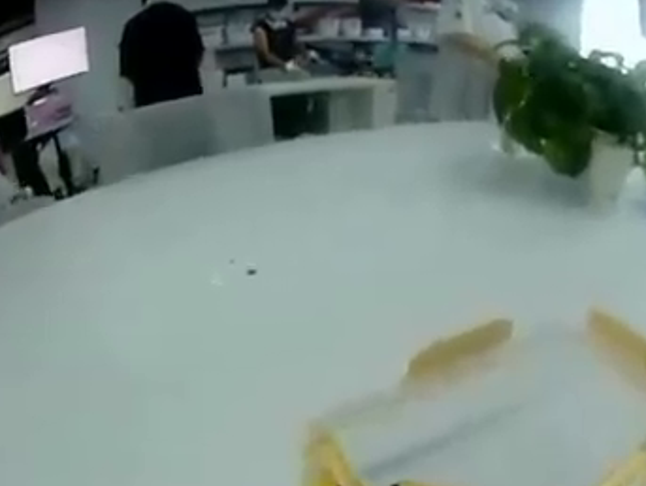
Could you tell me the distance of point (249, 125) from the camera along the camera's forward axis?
976 millimetres

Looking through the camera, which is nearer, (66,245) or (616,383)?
(616,383)

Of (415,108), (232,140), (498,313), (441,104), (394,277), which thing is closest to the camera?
(498,313)

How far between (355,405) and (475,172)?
1.908 ft

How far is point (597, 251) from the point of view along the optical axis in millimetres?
422

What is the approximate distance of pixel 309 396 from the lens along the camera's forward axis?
0.264 m

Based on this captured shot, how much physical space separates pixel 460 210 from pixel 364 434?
39.8 centimetres

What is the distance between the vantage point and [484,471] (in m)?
0.183

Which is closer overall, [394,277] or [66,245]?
[394,277]

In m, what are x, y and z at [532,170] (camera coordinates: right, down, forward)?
(0.415, -0.159, 0.724)

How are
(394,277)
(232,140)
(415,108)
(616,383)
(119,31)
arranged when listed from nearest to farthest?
(616,383), (394,277), (232,140), (415,108), (119,31)

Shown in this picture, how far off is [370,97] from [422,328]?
2840 millimetres

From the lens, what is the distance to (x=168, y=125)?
88.5 centimetres

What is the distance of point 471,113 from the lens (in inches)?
57.22

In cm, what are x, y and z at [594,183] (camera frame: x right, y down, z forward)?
(43.1, -11.2, 53.6)

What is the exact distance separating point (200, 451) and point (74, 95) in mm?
4065

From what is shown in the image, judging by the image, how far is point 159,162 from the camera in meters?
0.899

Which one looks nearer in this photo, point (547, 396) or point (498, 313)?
point (547, 396)

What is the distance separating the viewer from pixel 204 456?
0.222 metres

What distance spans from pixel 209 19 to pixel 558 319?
452.8cm

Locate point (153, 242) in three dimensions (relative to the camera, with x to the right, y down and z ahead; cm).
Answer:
(-23.7, -0.7, 52.6)

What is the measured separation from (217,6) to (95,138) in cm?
381.7

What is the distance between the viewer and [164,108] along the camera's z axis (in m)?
0.872
